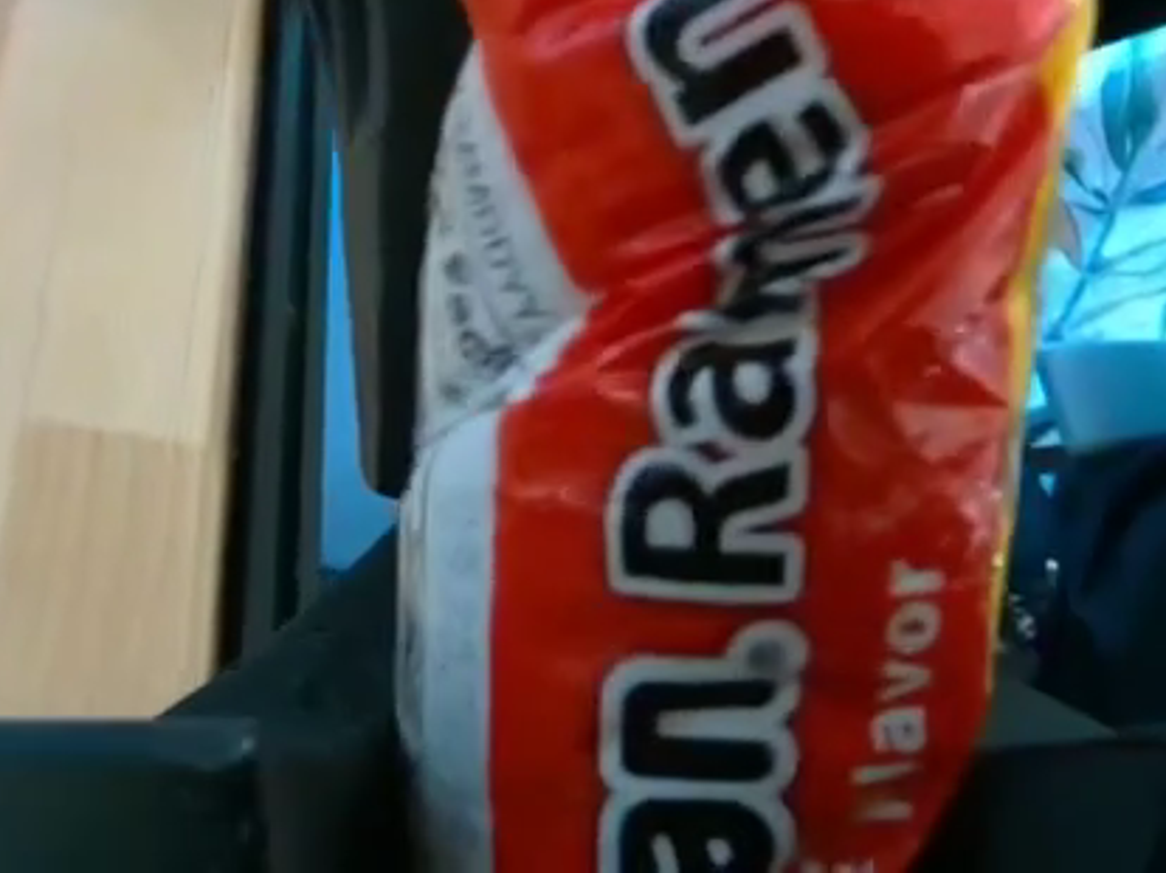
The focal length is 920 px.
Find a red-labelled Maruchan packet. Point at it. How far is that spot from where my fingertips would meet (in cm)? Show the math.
Where the fingertips would meet: pixel (559, 535), depth ≈ 11.0 cm
Red-labelled Maruchan packet: pixel (744, 192), depth ≈ 5.4 cm
Forward = object depth − fingertip depth = 5.4 − 11.0 = -5.6 cm
Right of the fingertips ≈ 0.6 cm
Down from the fingertips ≈ -3.0 cm
Total distance = √(forward² + right² + down²) = √((-5.6)² + 0.6² + (-3.0)²) = 6.4 cm
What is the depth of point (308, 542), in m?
0.24
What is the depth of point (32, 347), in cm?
22.5
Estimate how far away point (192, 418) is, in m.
0.24
